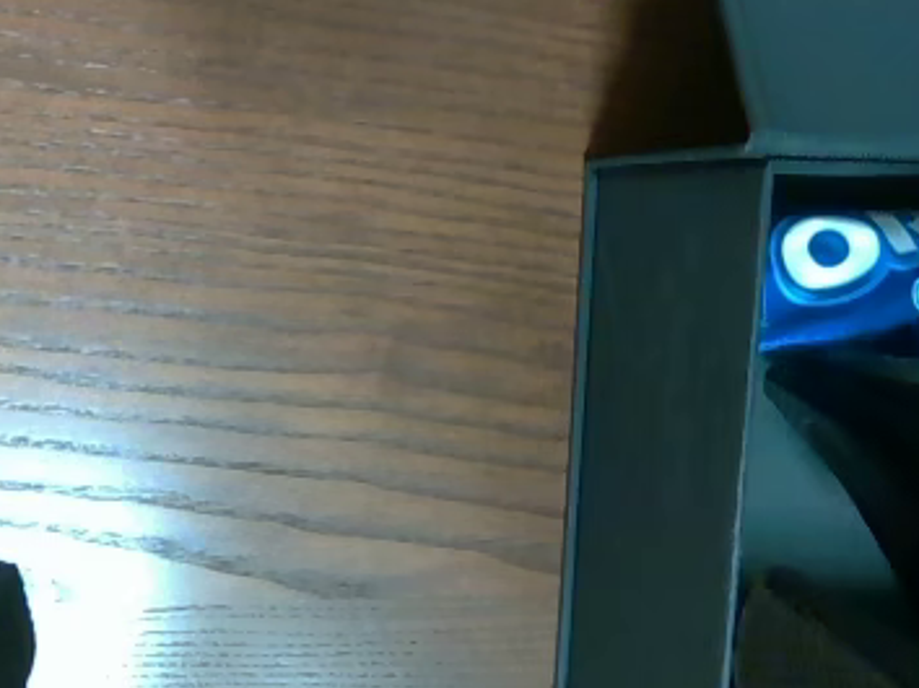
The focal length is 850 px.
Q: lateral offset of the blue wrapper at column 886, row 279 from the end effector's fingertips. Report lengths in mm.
right by 137 mm
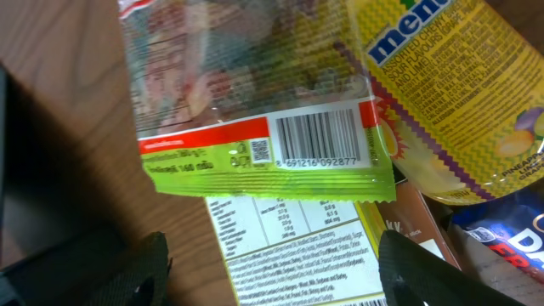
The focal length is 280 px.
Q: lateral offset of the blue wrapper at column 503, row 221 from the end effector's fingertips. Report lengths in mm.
right by 100 mm
